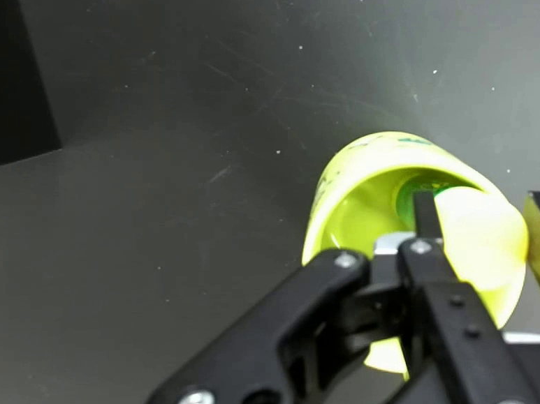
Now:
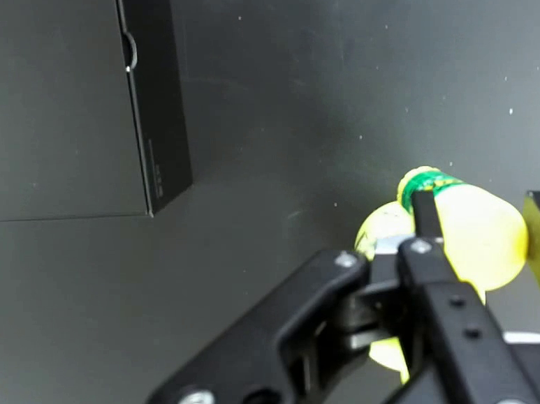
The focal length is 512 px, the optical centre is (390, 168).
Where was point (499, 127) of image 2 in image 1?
[494, 10]
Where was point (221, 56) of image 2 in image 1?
out of view
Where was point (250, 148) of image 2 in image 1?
[140, 84]
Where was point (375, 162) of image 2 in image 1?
[326, 83]
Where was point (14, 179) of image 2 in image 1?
out of view
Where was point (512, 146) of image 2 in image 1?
[516, 36]
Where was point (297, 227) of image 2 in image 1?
[227, 193]
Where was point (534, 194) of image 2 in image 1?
on the gripper
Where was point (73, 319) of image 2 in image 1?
out of view
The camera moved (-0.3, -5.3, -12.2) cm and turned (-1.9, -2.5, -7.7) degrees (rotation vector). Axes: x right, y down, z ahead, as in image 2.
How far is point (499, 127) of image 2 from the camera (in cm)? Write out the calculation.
Same point in image 1: (494, 10)
Lens distortion: small
Without the rotation = (494, 10) rotated by (1.9, 2.5, 7.7) degrees = (541, 7)
Parallax in y = 7 − 127 = -120 px
Pixels from centre = 7 − 168 = -161 px
Depth = (focal length × move down − pixels from centre × move ahead) / parallax = (512 × (-5.3) − (-161) × (-12.2)) / (-120) = (-2713.6 − 1964.2) / (-120) = -4677.8 / (-120) = 39.0 cm
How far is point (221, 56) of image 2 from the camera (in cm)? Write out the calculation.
Same point in image 1: out of view, so can't triangulate
Depth by eye ≈ 37.4 cm
